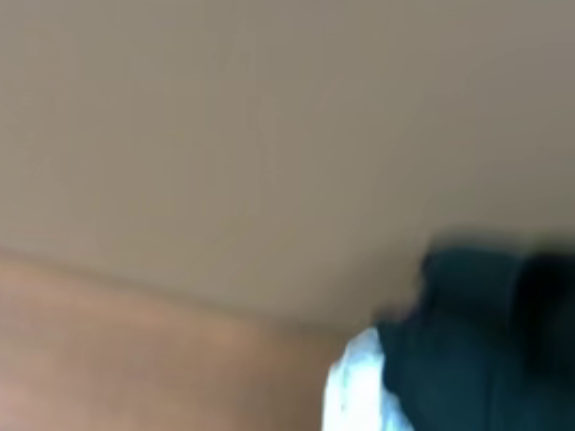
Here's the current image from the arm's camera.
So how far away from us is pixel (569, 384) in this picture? ~41.3 cm
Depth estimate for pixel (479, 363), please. ~43.5 cm
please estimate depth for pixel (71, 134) ~57.3 cm
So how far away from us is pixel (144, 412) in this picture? ~54.9 cm
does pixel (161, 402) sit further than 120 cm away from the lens no
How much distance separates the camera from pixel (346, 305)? ~62.1 cm
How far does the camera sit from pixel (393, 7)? ~46.2 cm
